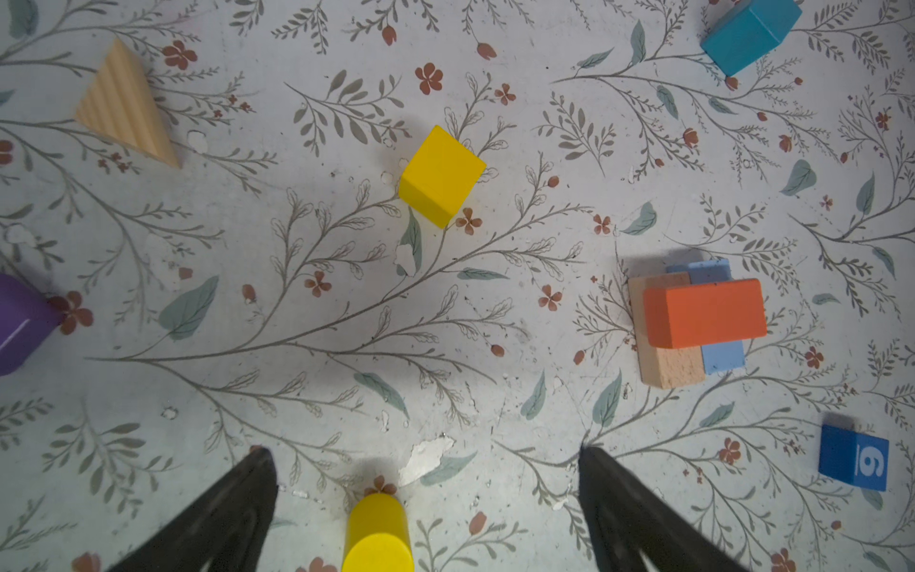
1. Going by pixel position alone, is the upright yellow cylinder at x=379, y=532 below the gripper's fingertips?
yes
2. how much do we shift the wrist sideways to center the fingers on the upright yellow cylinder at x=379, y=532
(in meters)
left by 0.020 meters
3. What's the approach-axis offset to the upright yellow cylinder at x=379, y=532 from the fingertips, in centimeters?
1.6 centimeters
